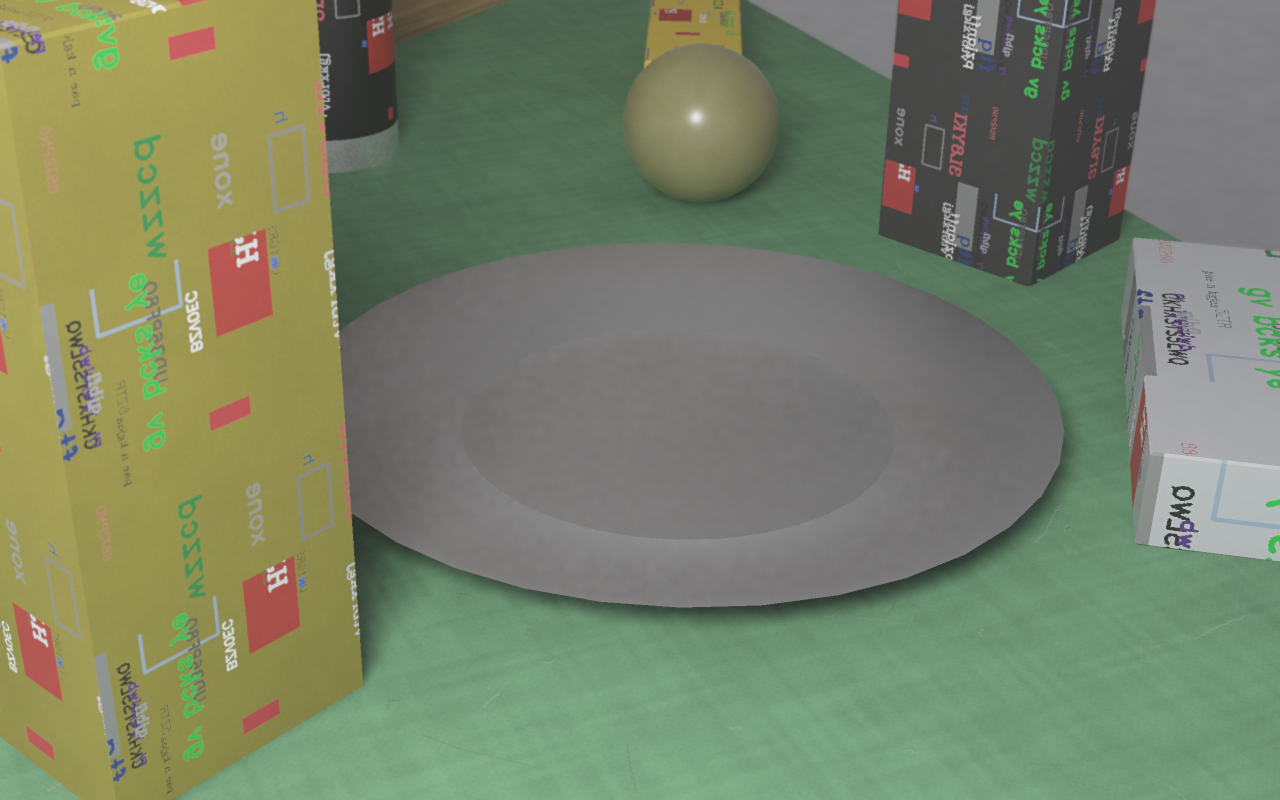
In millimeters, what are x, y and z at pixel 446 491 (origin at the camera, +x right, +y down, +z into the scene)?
(-58, 27, 534)

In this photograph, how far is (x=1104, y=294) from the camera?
27.26 inches

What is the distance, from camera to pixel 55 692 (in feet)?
1.35

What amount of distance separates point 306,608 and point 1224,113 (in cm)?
289.8

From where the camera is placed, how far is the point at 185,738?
0.42 m

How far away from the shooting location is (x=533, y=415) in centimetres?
58.9

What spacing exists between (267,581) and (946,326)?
0.29 metres

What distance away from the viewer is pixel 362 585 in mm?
507

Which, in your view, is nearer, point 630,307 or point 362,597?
point 362,597

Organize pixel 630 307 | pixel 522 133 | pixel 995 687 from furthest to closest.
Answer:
1. pixel 522 133
2. pixel 630 307
3. pixel 995 687

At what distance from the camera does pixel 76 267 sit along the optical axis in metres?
0.35

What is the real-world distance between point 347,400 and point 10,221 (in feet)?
0.77

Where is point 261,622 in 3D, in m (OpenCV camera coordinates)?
(-0.091, 0.053, 0.428)

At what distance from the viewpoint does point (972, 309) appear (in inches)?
26.70

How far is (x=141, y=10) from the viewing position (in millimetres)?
348

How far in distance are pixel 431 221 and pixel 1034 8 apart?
0.848 ft

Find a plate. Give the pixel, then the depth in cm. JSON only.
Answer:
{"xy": [689, 425], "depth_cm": 58.5}

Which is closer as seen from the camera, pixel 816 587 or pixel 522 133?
pixel 816 587
